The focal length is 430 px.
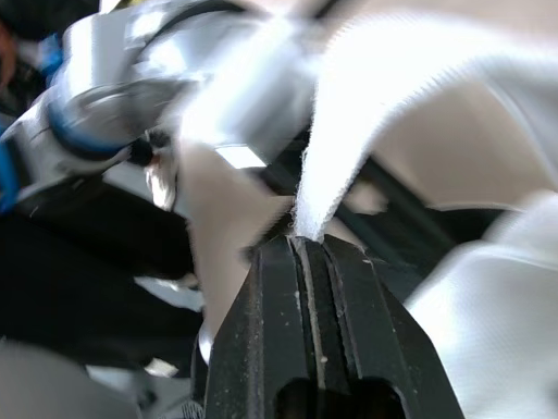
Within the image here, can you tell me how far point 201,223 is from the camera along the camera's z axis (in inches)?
11.92

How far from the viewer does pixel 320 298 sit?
0.067 m

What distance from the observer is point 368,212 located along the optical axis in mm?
146

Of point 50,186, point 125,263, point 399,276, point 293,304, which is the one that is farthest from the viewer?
point 125,263

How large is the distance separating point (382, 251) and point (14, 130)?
0.264 metres

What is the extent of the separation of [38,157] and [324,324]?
27.3 centimetres

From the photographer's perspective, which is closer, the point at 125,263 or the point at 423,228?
the point at 423,228

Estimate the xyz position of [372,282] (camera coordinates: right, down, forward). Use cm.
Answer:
(1.5, 1.2, 7.0)

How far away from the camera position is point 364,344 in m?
0.059

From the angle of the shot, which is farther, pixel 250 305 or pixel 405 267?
pixel 405 267

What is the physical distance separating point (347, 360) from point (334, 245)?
0.026 meters

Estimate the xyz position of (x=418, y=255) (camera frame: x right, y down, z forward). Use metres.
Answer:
(0.044, 0.014, 0.135)

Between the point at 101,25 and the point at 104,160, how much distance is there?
92 millimetres

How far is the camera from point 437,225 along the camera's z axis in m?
0.141

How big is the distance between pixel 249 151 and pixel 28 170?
0.218 meters

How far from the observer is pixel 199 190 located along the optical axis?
31.6cm

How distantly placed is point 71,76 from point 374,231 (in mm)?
176

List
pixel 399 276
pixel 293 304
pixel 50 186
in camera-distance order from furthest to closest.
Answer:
pixel 50 186
pixel 399 276
pixel 293 304

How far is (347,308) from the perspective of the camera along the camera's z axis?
0.064m

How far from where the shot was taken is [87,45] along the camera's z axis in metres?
0.213

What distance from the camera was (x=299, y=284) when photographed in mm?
68

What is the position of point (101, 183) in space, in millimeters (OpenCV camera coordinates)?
(-137, -20, 325)

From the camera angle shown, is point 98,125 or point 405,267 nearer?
point 405,267
